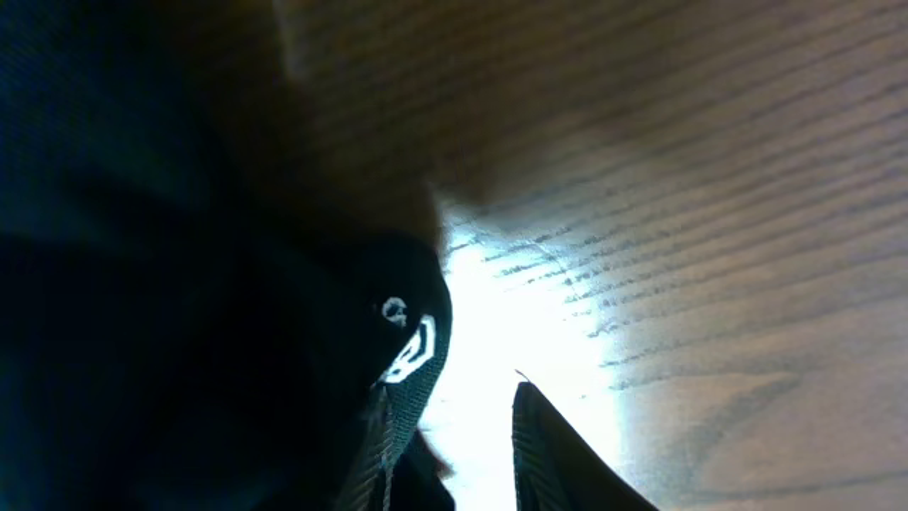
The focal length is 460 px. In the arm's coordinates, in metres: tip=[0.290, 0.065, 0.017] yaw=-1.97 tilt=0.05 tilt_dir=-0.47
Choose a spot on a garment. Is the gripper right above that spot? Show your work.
Garment: pixel (203, 341)
Spot straight below the gripper: (449, 350)
Offset right in the picture ≈ -0.054 m
Offset up in the picture ≈ 0.012 m
Picture right, in the arm's axes = (cos(yaw), sin(yaw)) = (cos(-1.97), sin(-1.97)) = (-0.389, -0.921)
Picture up, in the arm's axes = (-sin(yaw), cos(yaw)) = (0.921, -0.389)
Move = offset right × picture right + offset up × picture up = -0.054 × (-0.389, -0.921) + 0.012 × (0.921, -0.389) = (0.032, 0.045) m
Target = tip + move = (0.290, 0.065) + (0.032, 0.045) = (0.322, 0.110) m
Distance to move = √(0.032² + 0.045²) = 0.055 m
Lined up (within 0.02 m)? 0.055 ≥ 0.02, so no
